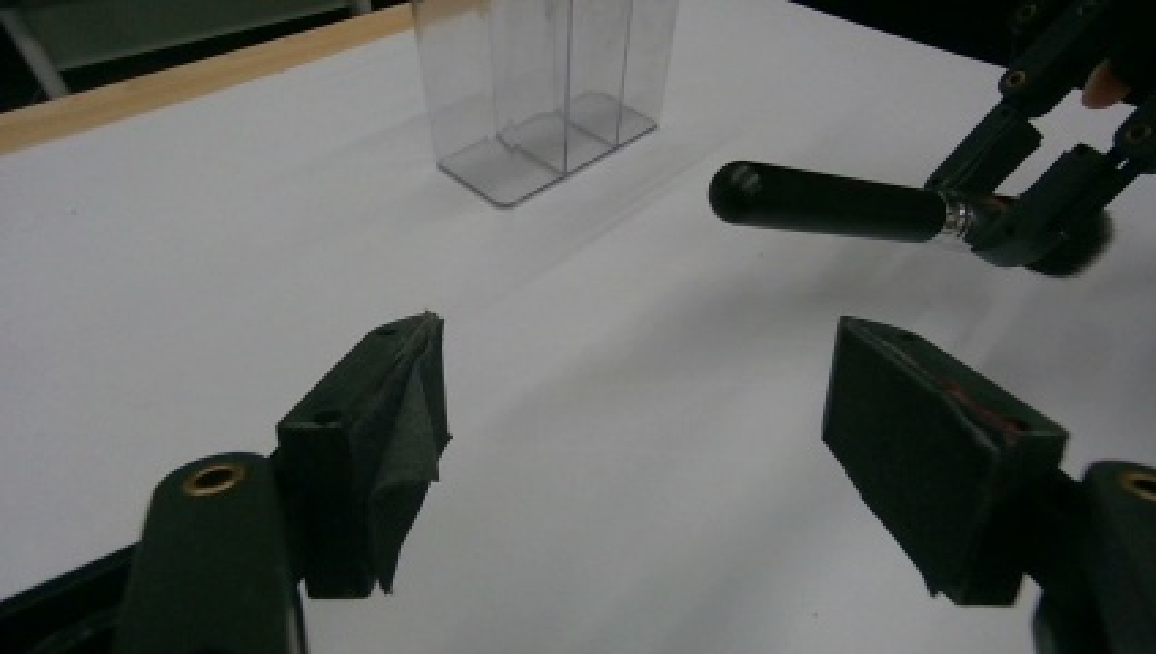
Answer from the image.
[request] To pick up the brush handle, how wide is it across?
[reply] About 15 mm
